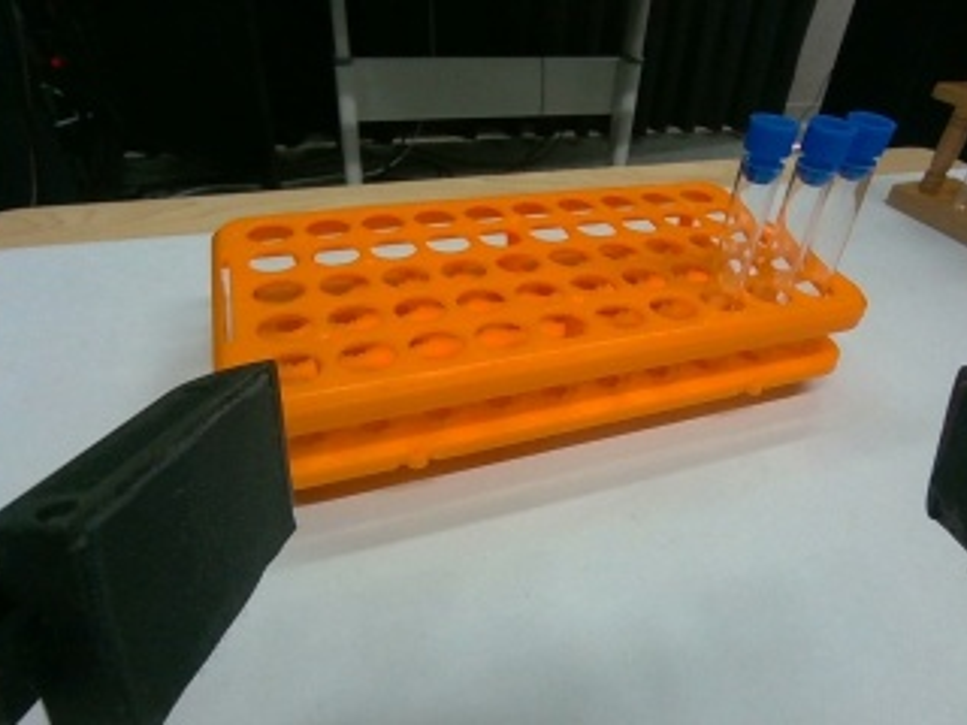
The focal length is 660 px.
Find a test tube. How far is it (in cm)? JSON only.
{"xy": [772, 128], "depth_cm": 21.1}
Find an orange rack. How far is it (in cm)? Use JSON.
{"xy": [472, 324], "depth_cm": 22.7}
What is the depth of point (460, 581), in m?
0.201
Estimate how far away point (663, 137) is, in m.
2.449
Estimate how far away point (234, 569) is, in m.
0.075
